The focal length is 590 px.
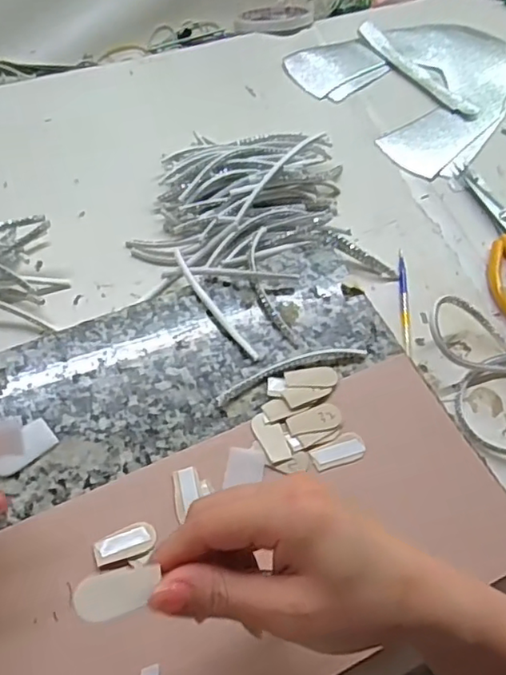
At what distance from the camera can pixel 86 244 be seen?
0.497m

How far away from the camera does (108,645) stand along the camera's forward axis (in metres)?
0.317

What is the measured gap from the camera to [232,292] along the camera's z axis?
0.452m

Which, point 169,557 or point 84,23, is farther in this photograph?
point 84,23

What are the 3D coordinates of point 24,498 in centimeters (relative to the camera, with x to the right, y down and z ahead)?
(-14.2, 10.0, 35.5)

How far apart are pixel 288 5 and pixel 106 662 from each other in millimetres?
731

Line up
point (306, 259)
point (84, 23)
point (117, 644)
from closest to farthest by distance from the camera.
point (117, 644)
point (306, 259)
point (84, 23)

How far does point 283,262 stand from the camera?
1.552ft

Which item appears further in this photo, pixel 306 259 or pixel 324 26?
pixel 324 26

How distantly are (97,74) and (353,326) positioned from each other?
388 millimetres

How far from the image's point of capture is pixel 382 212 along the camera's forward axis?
545mm

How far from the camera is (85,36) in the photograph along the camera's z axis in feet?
2.139

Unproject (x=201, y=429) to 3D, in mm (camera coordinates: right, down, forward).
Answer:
(-35, 62, 392)

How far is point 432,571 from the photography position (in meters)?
0.246

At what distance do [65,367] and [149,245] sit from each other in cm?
13.7

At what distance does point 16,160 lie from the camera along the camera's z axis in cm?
53.2

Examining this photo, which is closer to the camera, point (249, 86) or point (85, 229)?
point (85, 229)

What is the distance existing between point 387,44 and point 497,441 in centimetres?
46.4

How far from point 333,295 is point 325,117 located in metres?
0.231

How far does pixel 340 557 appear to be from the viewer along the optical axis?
0.231 metres

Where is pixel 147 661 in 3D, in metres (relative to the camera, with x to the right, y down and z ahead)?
(-0.058, 0.179, 0.315)

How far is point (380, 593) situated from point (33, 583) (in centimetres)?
20.4

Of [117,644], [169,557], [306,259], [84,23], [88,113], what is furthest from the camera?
[84,23]
